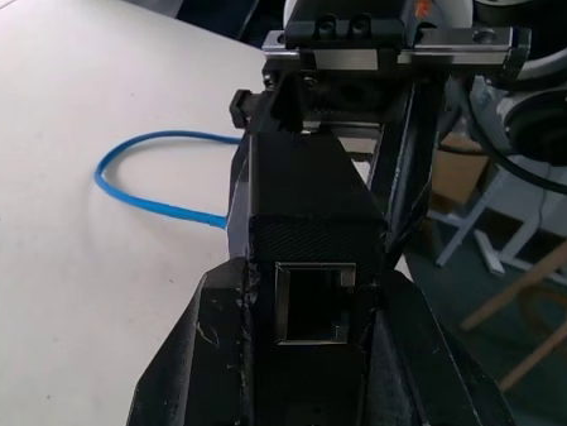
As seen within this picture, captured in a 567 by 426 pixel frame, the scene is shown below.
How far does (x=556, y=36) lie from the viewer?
0.833ft

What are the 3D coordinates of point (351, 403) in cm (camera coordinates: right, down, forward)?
(1.1, 3.2, 8.2)

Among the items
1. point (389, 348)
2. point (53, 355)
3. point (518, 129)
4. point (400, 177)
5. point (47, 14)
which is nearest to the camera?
point (389, 348)

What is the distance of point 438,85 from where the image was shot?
137 millimetres

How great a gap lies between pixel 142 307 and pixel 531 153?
234 millimetres

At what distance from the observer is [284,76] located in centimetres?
14.2

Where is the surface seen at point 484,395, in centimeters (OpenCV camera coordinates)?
(2.6, 2.3, 6.5)

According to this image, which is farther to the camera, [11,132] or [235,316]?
[11,132]

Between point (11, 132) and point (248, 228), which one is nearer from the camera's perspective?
point (248, 228)

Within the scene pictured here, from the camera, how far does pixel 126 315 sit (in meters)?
0.242

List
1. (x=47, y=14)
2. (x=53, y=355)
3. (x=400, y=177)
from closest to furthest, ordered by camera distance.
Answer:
(x=400, y=177)
(x=53, y=355)
(x=47, y=14)

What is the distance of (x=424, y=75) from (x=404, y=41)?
0.038ft

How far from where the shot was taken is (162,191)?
33.8 cm

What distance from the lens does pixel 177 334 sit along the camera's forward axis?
0.073m

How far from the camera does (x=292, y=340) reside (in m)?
0.080

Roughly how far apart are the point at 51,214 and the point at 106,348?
101mm

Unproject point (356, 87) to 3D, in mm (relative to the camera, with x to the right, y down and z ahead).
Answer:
(21, -35, 145)

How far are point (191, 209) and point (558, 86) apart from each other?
8.80 inches

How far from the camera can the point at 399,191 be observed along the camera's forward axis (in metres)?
0.113

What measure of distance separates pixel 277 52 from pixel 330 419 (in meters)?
0.101

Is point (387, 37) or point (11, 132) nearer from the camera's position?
point (387, 37)

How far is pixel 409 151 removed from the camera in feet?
0.397

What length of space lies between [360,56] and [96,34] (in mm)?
468
